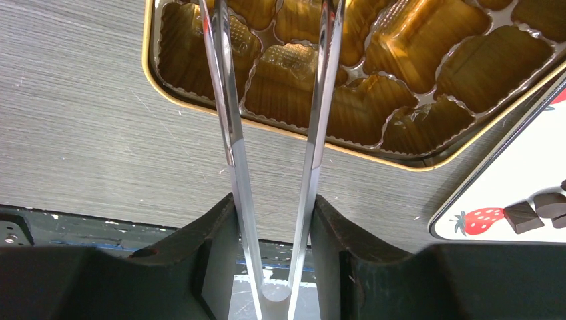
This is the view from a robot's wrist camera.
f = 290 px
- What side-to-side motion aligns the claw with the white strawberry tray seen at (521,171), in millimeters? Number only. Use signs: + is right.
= 236
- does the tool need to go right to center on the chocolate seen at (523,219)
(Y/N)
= Y.
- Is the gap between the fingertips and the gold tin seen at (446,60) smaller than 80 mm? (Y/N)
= N.
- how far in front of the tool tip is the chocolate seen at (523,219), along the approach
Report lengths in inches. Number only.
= 2.6
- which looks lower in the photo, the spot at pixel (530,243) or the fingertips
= The spot at pixel (530,243).
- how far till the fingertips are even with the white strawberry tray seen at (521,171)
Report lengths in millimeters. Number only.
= 87
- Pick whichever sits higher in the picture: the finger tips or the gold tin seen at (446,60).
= The gold tin seen at (446,60).
